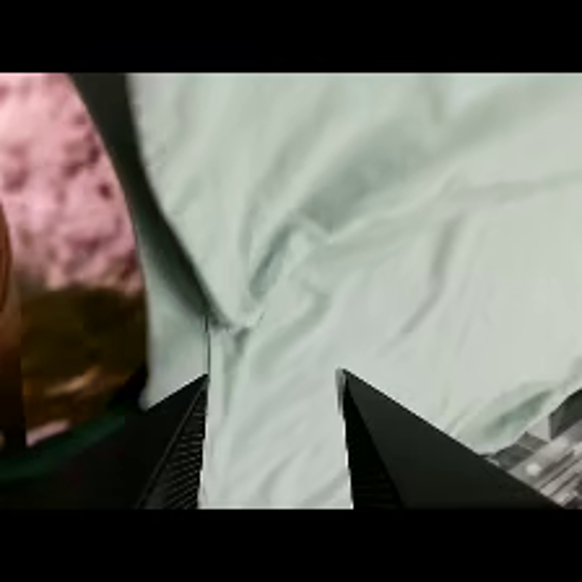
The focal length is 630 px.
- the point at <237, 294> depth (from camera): 24.2 cm
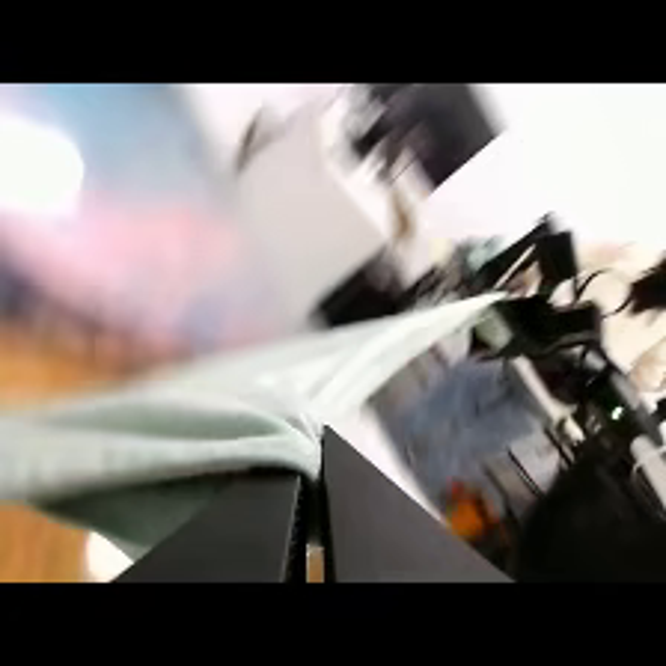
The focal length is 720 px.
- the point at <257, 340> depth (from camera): 110.5 cm
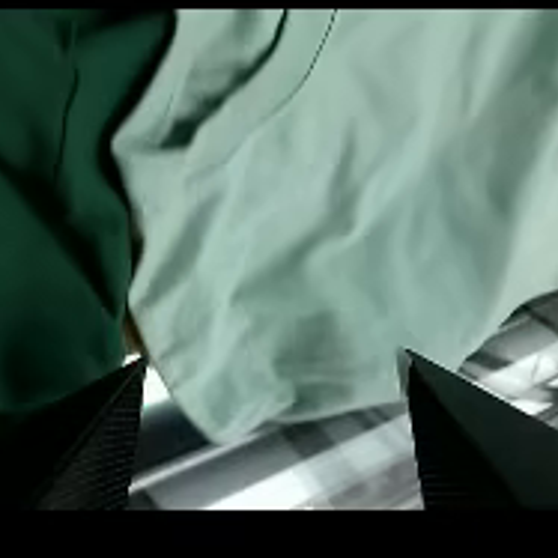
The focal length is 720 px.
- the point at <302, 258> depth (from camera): 33.4 cm
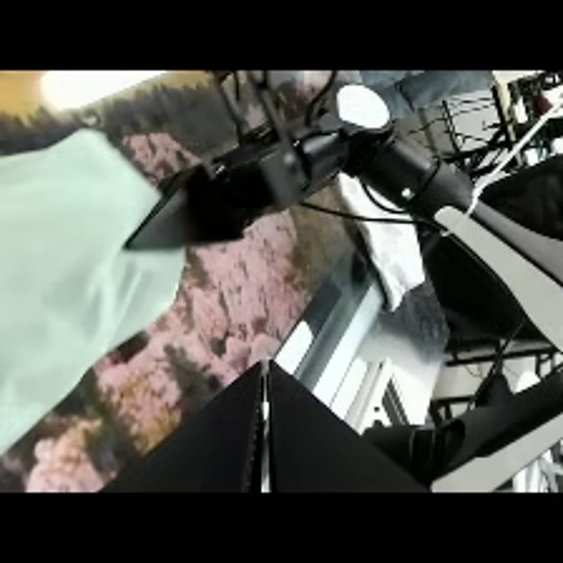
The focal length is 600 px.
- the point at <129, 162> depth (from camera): 55.3 cm
